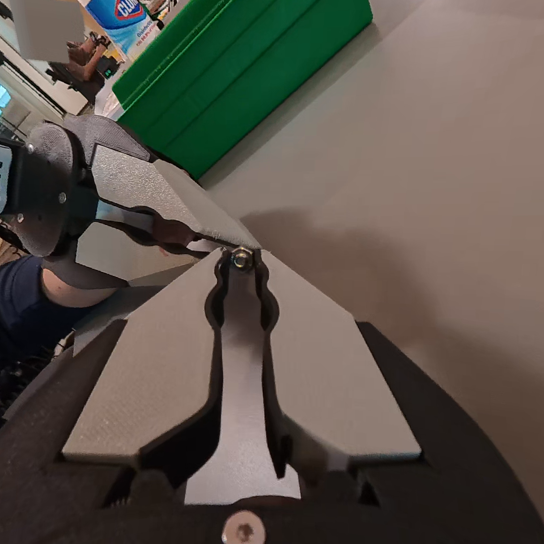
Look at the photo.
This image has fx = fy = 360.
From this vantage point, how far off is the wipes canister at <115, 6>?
The depth is 65.1 centimetres.
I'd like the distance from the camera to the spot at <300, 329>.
Looks like 9.3 centimetres.
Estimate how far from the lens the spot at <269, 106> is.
Estimated at 38.6 centimetres.
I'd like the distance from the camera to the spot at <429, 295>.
Around 17.9 centimetres.
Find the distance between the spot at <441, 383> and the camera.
15.4 centimetres from the camera.
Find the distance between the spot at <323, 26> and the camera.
Maybe 35.6 centimetres.
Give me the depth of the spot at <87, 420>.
Around 6.5 centimetres.
